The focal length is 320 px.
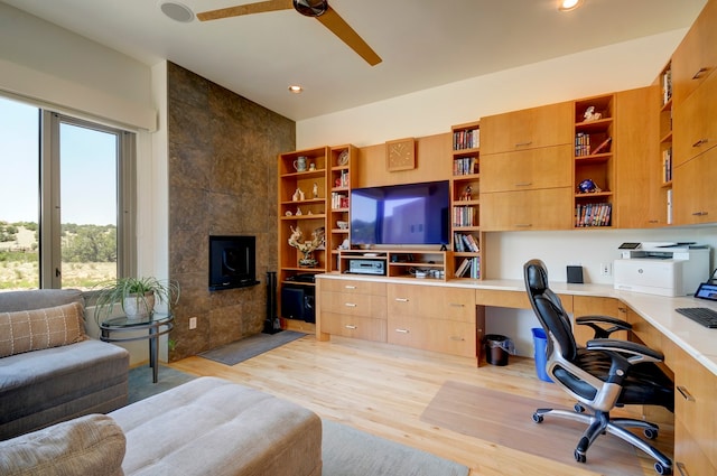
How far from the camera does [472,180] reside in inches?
133

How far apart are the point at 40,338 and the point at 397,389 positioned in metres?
2.54

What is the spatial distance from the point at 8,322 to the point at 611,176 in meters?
4.57

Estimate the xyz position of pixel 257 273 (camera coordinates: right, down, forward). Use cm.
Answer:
(-129, 46, 403)

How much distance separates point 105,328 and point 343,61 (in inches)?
122

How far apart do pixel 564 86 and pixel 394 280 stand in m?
2.46

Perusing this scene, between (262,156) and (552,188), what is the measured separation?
3.31 metres

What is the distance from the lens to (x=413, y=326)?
3168mm

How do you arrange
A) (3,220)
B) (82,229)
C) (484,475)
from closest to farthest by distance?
1. (484,475)
2. (3,220)
3. (82,229)

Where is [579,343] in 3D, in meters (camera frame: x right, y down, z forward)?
(1.80, 0.86, 2.57)

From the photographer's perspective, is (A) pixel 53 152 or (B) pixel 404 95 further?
(B) pixel 404 95

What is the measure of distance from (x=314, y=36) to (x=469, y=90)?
1761 millimetres

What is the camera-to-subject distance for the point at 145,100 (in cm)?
319

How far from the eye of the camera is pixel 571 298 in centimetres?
252

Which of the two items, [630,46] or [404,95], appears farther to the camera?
[404,95]

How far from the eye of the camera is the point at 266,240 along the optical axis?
4.18 m

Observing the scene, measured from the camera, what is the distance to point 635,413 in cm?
219

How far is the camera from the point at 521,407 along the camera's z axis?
2.26 metres

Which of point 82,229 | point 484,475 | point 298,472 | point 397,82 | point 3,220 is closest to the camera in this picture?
point 298,472

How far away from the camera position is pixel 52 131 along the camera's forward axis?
8.70 feet

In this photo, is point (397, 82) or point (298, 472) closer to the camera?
point (298, 472)

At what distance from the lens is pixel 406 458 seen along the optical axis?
1.75 meters

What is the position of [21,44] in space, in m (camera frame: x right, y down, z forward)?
(-2.58, -1.49, 2.43)
